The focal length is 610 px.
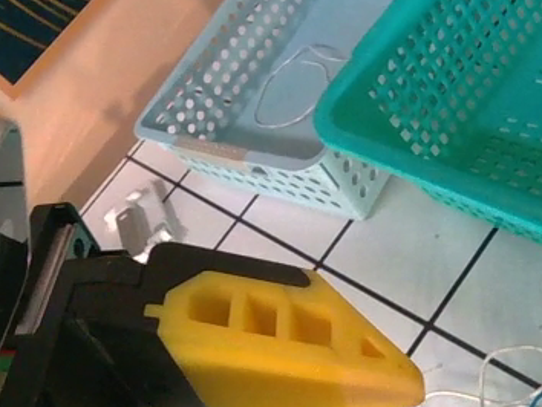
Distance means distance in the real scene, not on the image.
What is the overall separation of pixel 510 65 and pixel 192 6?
1.400ft

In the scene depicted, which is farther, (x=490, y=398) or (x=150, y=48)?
(x=150, y=48)

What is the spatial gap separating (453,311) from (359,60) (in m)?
0.16

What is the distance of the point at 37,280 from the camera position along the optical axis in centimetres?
14.8

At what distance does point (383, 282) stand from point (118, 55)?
1.463 feet

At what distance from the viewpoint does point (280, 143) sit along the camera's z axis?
0.53 metres

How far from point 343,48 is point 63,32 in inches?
12.00

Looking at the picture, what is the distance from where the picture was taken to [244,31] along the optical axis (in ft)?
1.88

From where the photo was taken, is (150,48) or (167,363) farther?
(150,48)

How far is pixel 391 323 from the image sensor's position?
38.2cm

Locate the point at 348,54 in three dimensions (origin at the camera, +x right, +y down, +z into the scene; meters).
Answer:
(0.070, -0.134, 0.553)

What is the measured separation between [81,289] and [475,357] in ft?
0.88

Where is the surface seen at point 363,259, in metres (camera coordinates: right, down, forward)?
(0.065, 0.039, 0.421)

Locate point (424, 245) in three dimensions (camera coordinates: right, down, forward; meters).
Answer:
(0.103, 0.028, 0.402)

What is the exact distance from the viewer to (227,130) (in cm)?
57.6

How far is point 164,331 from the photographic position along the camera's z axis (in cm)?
13.3

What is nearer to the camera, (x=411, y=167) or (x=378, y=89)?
(x=411, y=167)

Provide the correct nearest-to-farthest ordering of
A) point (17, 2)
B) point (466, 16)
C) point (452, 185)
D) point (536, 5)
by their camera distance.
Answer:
point (452, 185), point (466, 16), point (536, 5), point (17, 2)

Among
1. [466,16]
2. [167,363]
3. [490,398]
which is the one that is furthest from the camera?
[466,16]

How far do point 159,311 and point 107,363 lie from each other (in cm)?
2.2

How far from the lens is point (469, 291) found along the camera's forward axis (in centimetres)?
36.6

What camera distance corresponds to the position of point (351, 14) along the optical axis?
0.58 metres

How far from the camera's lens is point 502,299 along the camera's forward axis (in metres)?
0.35
